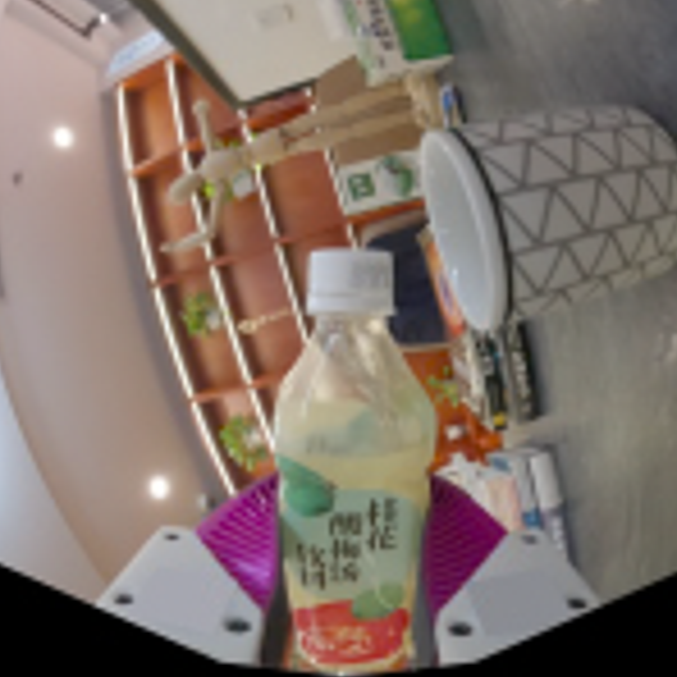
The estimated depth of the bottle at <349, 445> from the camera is 0.104 meters.
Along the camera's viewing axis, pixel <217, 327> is 2.469 meters out.
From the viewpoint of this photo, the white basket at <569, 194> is 0.100 meters away.
